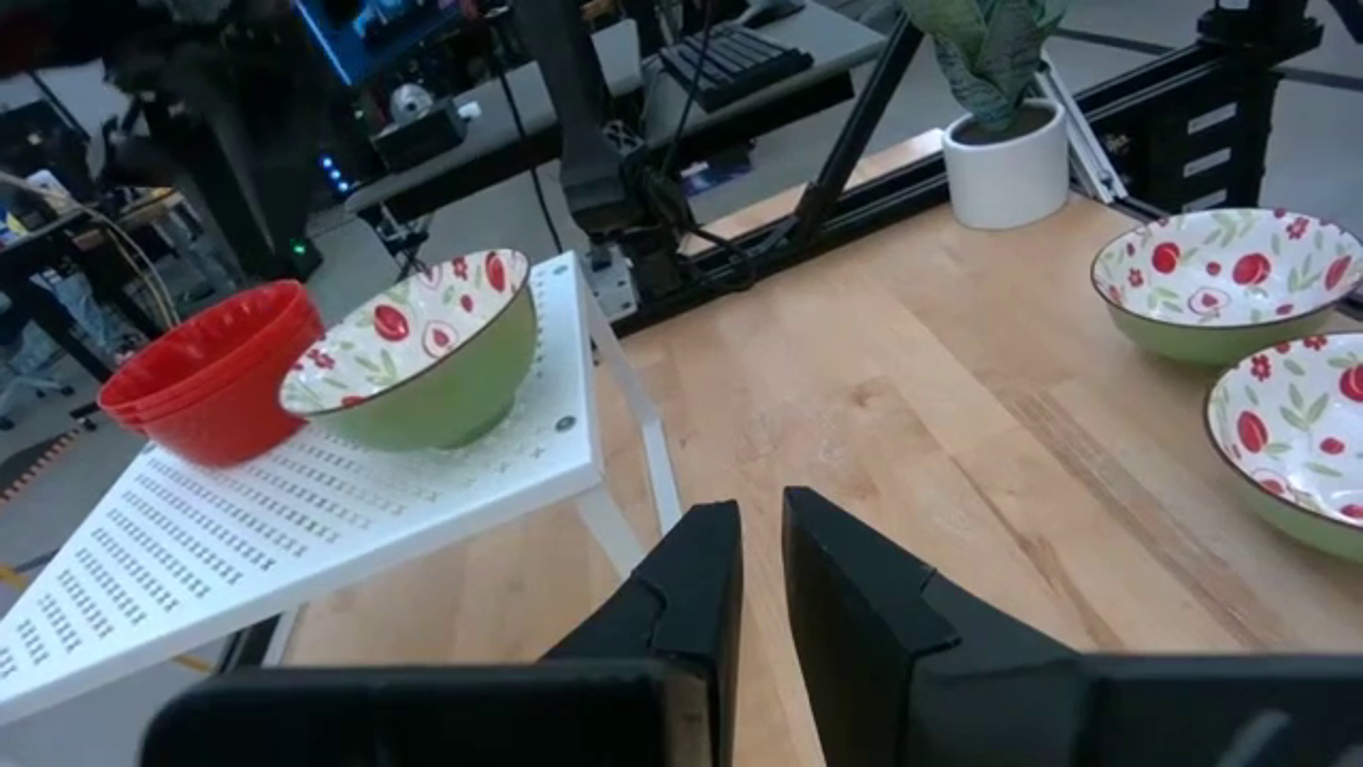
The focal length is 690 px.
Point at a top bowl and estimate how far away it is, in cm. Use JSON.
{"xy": [429, 339], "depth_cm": 36.1}
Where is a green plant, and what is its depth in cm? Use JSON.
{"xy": [991, 33], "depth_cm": 50.8}
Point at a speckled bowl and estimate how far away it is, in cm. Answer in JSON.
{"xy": [1285, 401], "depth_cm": 32.3}
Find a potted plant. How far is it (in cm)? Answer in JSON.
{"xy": [1006, 145], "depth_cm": 54.8}
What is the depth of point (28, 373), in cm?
413.2
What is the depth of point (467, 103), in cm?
117.7
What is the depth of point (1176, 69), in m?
0.662
